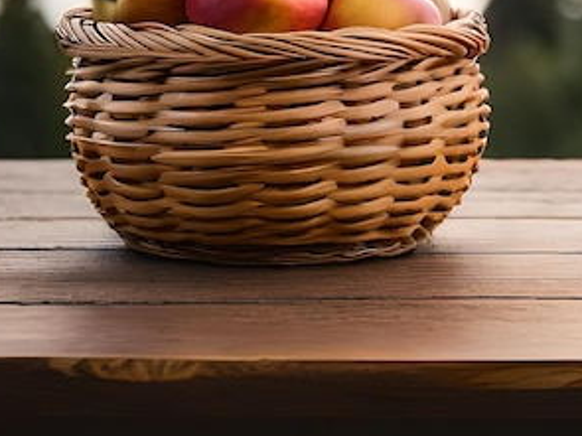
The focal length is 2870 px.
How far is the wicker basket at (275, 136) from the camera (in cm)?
160.5
